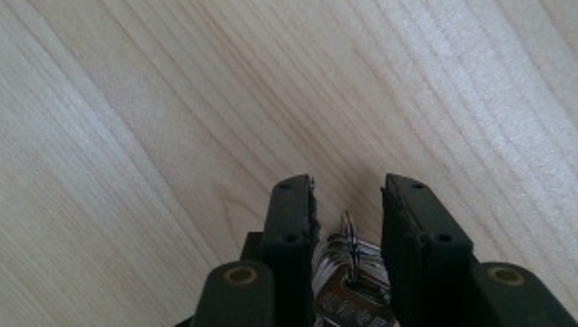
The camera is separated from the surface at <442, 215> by 3 inches.
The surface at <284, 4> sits 5 inches from the camera.
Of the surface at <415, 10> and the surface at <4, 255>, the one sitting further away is the surface at <4, 255>.
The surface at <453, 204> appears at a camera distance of 5 inches.
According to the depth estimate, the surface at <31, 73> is 5 inches from the camera.
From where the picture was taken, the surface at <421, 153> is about 5 inches away.
